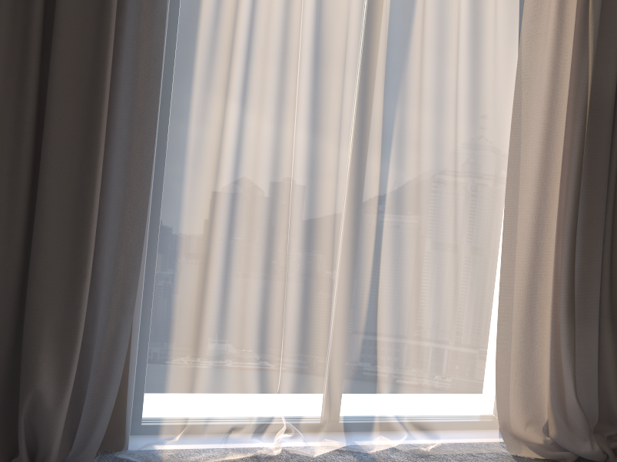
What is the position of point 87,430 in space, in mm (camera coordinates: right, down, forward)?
(-775, 708, 2527)

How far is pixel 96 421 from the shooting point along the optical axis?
2.54m

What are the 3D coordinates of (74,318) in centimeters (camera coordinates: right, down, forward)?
(-78, 29, 239)

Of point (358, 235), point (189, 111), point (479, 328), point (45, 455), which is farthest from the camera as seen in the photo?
point (479, 328)

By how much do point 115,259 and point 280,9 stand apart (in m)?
1.12

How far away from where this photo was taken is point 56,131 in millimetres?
2365

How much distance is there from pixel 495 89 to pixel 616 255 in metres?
0.94

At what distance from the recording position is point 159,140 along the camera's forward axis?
256cm

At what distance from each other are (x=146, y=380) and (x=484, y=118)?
1.72 meters

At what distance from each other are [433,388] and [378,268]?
1.97ft

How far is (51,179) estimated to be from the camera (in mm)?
2366

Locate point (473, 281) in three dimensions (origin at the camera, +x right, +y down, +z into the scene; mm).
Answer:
(724, 222, 2915)

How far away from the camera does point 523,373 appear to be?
2.93 m

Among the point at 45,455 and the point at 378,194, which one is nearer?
the point at 45,455

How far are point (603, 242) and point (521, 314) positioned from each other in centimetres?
49

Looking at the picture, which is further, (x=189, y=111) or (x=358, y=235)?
(x=358, y=235)

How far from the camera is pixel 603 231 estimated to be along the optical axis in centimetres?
288

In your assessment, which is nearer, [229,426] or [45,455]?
[45,455]

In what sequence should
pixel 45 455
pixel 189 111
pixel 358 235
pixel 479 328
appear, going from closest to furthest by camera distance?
pixel 45 455 → pixel 189 111 → pixel 358 235 → pixel 479 328

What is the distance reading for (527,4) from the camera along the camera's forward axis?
2778mm

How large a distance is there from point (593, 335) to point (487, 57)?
1.31 metres

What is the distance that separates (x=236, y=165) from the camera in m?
2.65

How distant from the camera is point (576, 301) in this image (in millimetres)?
2902
